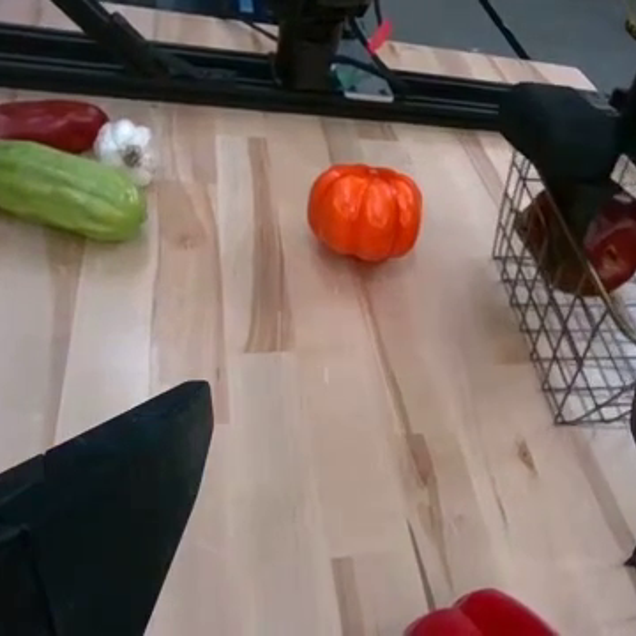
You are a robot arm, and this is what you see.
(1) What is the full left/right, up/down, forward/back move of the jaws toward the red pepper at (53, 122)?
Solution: Head 25.0 centimetres left, 4.0 centimetres up and 34.0 centimetres forward.
